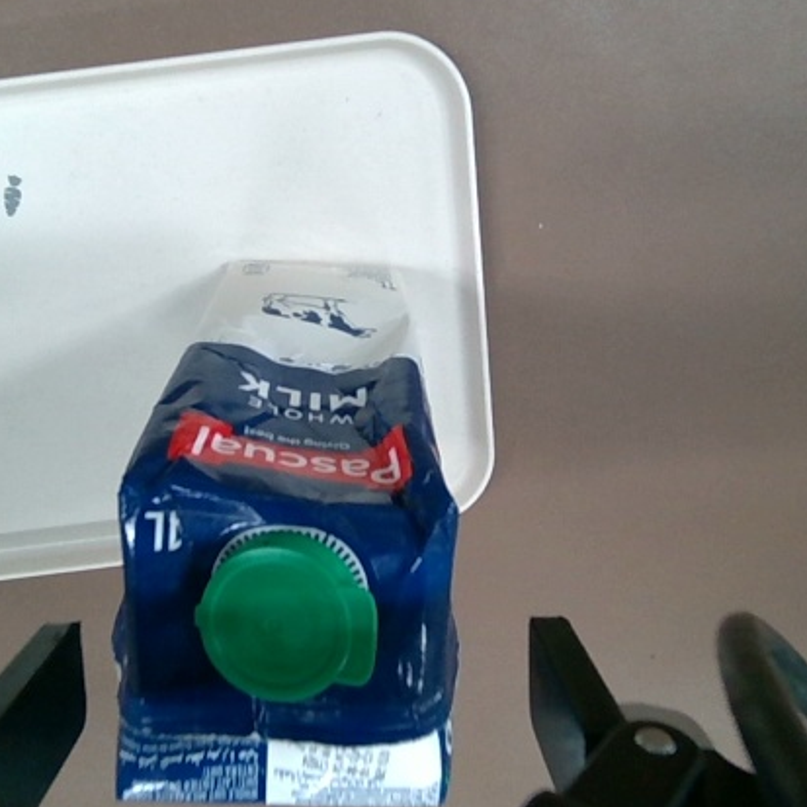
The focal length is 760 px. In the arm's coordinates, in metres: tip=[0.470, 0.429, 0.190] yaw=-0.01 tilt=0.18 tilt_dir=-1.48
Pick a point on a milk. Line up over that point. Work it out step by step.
Milk: at (284, 510)
Going straight down, the gripper lands at: (306, 632)
Error right in the image: about -0.003 m
Error up in the image: about 0.031 m
Image right, in the arm's axes = (cos(yaw), sin(yaw)) = (cos(-0.01), sin(-0.01)) = (1.000, -0.010)
Image up, in the arm's axes = (-sin(yaw), cos(yaw)) = (0.010, 1.000)
Move = error right * image right + error up * image up = -0.003 * (1.000, -0.010) + 0.031 * (0.010, 1.000) = (-0.003, 0.031) m
New position = tip + move = (0.470, 0.429) + (-0.003, 0.031) = (0.467, 0.460) m
Length of the move = sqrt((-0.003)^2 + 0.031^2) = 0.031 m
Lined up already (within 0.02 m)? 0.031 >= 0.02, so no
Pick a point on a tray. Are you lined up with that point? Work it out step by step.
Tray: at (22, 376)
Going straight down, the gripper lands at: (306, 632)
Error right in the image: about -0.133 m
Error up in the image: about 0.000 m
Image right, in the arm's axes = (cos(yaw), sin(yaw)) = (cos(-0.01), sin(-0.01)) = (1.000, -0.010)
Image up, in the arm's axes = (-sin(yaw), cos(yaw)) = (0.010, 1.000)
Move = error right * image right + error up * image up = -0.133 * (1.000, -0.010) + 0.000 * (0.010, 1.000) = (-0.133, 0.001) m
New position = tip + move = (0.470, 0.429) + (-0.133, 0.001) = (0.337, 0.430) m
Length of the move = sqrt((-0.133)^2 + 0.001^2) = 0.133 m
Lined up (within 0.02 m)? 0.133 >= 0.02, so no
